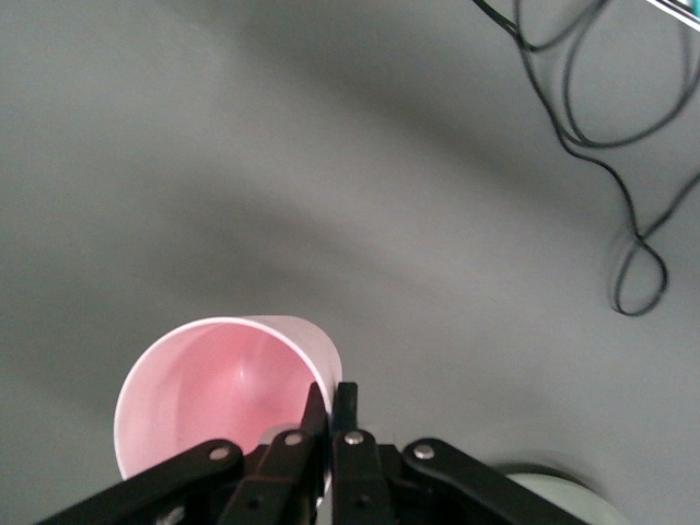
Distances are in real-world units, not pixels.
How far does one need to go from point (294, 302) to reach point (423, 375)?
0.16 m

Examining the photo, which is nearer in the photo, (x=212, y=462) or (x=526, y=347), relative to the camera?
(x=212, y=462)

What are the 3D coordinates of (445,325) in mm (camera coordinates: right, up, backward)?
(95, -63, -435)

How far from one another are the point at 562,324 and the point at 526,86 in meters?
0.23

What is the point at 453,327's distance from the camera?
0.43 metres

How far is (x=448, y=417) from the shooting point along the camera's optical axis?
1.498 ft

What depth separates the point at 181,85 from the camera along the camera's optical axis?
1.326ft

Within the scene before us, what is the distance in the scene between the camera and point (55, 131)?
42.1 centimetres

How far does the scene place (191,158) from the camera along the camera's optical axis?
41.8 cm

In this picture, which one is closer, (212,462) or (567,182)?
(212,462)

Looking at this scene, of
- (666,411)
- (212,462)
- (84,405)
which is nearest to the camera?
(212,462)

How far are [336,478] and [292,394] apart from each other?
0.12m

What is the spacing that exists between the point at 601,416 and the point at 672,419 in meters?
0.07

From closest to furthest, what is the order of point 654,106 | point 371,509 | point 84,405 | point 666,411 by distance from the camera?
point 371,509 < point 654,106 < point 666,411 < point 84,405

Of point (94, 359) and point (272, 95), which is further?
point (94, 359)

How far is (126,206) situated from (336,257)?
223 millimetres

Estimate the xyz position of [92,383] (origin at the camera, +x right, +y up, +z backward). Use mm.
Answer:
(-297, -136, -478)

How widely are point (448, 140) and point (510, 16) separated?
0.12 m

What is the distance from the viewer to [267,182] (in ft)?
1.37

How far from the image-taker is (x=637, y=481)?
458 millimetres

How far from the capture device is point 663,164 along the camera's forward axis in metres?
0.39

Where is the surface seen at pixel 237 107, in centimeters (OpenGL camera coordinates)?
(-11.0, 15.0, -40.5)

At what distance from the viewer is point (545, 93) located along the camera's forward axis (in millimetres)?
385
